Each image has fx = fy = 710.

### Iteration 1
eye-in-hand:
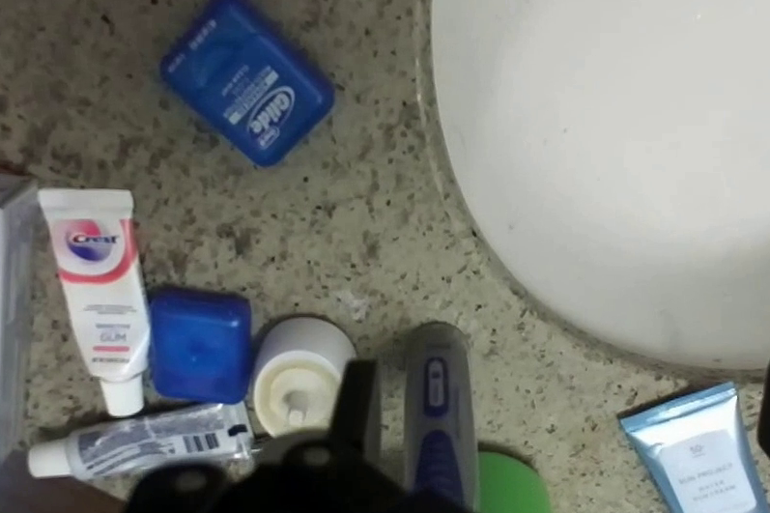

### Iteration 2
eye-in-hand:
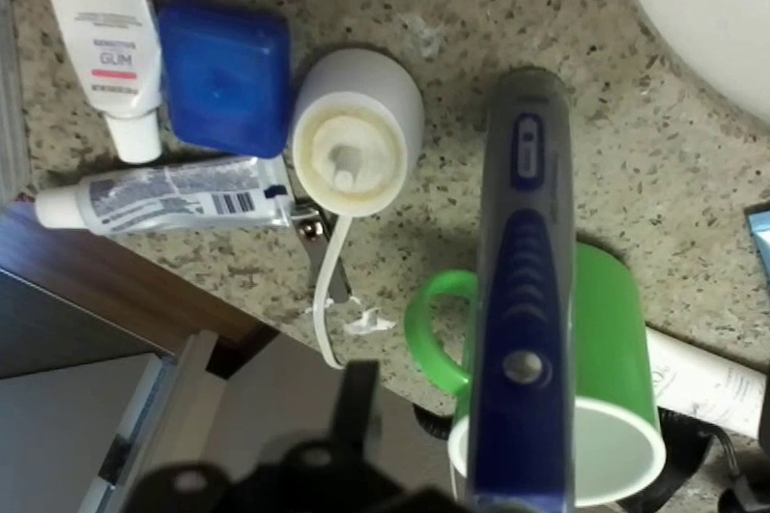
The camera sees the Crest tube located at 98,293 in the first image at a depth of three hundred millimetres.
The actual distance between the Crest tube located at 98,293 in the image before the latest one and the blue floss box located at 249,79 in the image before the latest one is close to one hundred nineteen millimetres.
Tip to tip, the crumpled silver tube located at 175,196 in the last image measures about one hundred two millimetres.
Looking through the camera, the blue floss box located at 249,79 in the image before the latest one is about two hundred forty-nine millimetres away.
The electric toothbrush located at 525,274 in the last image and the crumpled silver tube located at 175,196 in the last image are one hundred sixty-eight millimetres apart.
